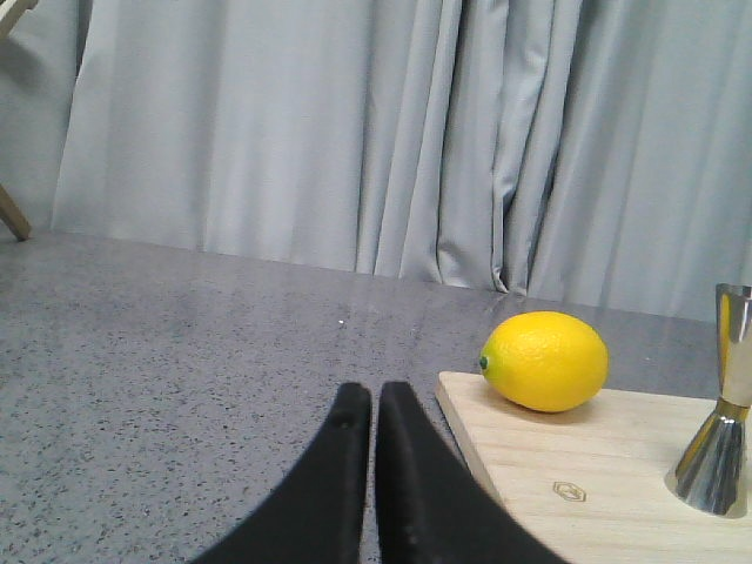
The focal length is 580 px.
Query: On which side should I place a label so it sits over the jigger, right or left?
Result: Right
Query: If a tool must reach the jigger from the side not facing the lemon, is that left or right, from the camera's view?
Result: Right
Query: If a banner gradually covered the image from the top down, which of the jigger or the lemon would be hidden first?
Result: The lemon
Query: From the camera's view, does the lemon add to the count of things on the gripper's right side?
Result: Yes
